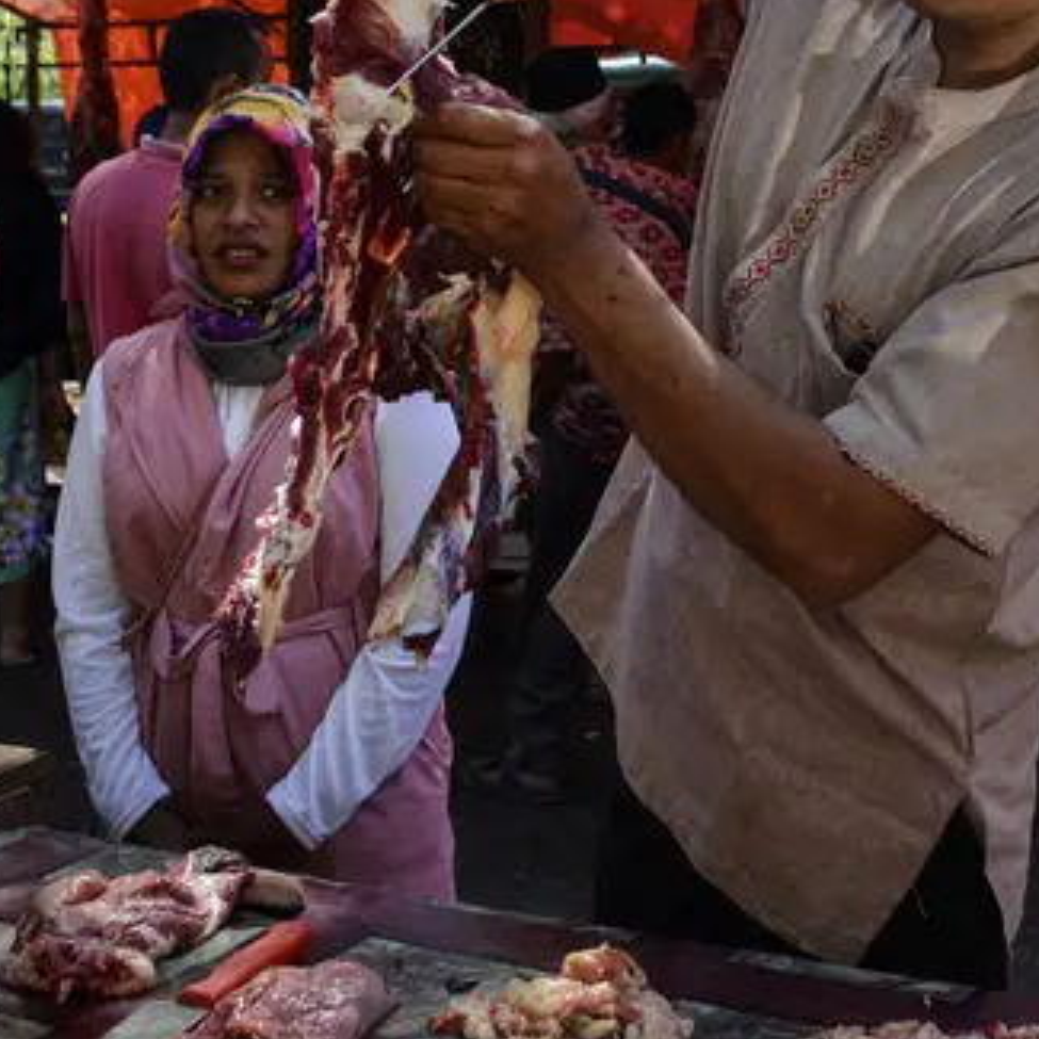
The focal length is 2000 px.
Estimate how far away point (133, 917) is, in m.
2.232
